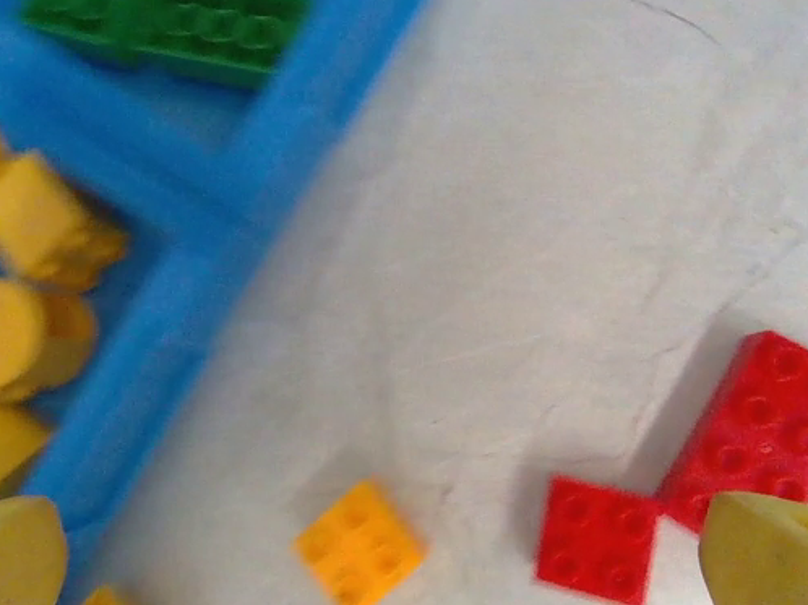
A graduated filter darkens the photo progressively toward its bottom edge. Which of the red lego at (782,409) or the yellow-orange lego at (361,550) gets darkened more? The yellow-orange lego
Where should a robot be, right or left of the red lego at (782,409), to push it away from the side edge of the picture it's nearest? Right
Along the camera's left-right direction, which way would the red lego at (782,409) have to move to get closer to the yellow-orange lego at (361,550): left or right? Left
